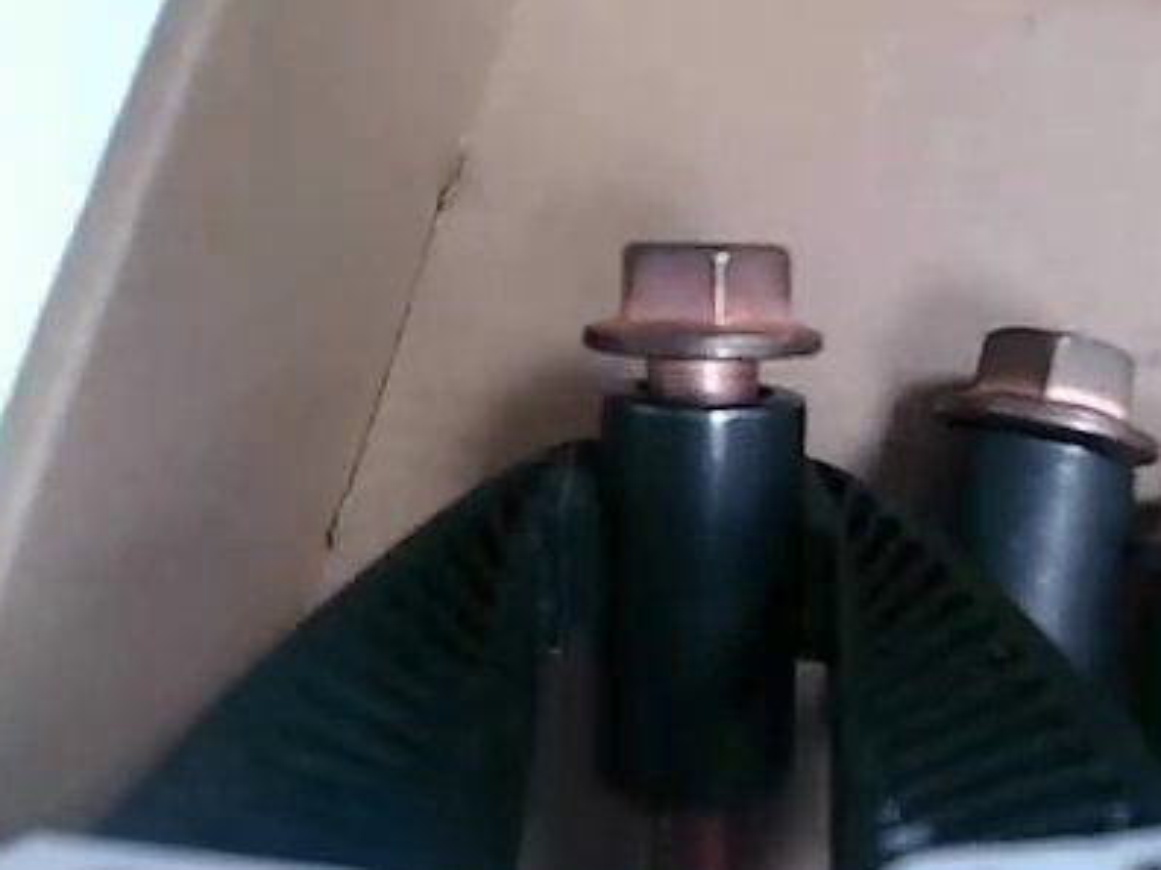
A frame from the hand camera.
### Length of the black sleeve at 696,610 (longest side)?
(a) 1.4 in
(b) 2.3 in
a

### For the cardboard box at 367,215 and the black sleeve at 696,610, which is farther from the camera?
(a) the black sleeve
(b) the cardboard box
b

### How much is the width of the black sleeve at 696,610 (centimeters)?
1.9 cm

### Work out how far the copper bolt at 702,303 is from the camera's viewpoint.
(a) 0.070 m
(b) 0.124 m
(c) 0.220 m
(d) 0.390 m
b

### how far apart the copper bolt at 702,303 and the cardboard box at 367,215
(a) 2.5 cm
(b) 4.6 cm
b

